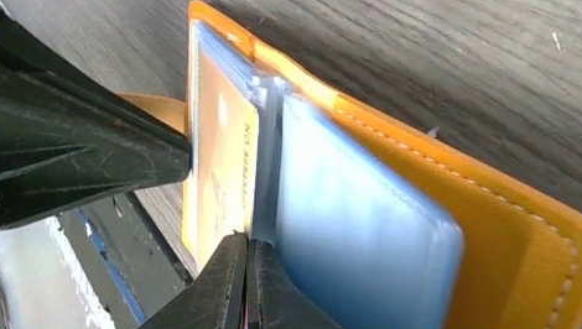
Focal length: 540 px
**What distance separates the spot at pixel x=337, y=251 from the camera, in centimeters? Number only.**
11.1

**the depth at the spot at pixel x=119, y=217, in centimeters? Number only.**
29.8

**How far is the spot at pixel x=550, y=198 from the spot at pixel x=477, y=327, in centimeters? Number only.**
2.6

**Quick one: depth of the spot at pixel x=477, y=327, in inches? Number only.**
3.8

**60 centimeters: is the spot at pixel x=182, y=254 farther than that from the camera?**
no

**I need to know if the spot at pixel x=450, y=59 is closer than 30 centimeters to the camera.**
yes

